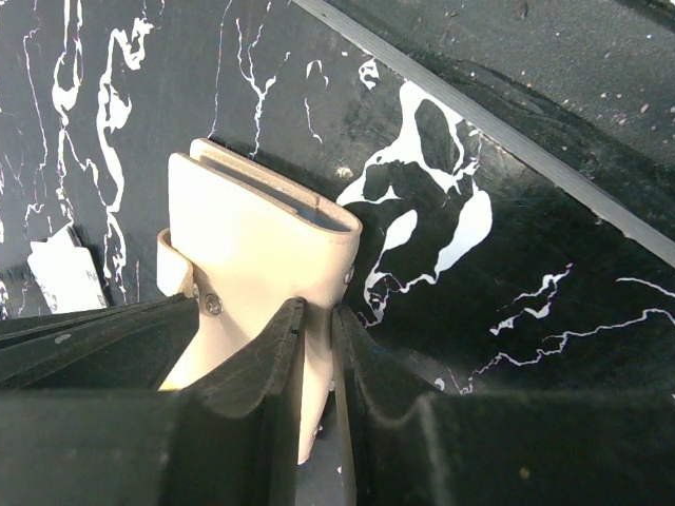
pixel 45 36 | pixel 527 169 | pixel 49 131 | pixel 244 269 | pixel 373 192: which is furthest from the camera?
pixel 49 131

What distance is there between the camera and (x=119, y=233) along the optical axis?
0.743 feet

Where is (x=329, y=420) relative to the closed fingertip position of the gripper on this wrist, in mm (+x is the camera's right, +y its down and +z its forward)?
(3, 45, 26)

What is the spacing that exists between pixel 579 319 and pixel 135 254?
196mm

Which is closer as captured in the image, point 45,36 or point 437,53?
point 437,53

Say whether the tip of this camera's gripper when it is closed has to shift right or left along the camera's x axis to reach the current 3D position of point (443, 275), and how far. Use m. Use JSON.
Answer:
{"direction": "right", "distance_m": 0.035}

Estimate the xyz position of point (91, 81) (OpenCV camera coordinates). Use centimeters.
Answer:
(-10.9, -7.6, 19.8)

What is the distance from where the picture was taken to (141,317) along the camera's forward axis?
145 millimetres

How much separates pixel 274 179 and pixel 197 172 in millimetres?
27

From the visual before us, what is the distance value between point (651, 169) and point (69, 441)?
118mm

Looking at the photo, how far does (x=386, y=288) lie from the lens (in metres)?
0.14

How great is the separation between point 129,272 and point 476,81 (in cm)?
19.2

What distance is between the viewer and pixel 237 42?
141 mm

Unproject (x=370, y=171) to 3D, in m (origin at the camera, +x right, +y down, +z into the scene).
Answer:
(0.009, -0.023, 0.128)

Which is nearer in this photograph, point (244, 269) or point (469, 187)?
point (469, 187)

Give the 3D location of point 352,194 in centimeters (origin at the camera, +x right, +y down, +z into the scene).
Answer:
(0.4, -1.7, 13.4)

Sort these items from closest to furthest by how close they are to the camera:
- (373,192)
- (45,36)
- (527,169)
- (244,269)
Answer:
(527,169)
(373,192)
(244,269)
(45,36)

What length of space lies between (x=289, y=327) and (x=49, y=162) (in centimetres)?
21.3

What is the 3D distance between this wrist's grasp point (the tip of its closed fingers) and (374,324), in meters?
0.02

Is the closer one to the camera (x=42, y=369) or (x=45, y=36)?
(x=42, y=369)

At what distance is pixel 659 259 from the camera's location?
0.308ft

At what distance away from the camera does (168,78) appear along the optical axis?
0.17m

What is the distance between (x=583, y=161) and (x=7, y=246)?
38.8cm

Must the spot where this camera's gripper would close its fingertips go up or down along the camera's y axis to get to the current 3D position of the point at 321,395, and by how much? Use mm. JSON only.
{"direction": "down", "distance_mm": 31}

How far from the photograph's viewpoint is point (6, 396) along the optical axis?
0.03 metres

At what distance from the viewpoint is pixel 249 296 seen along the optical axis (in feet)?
0.52

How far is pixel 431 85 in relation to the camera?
116 millimetres
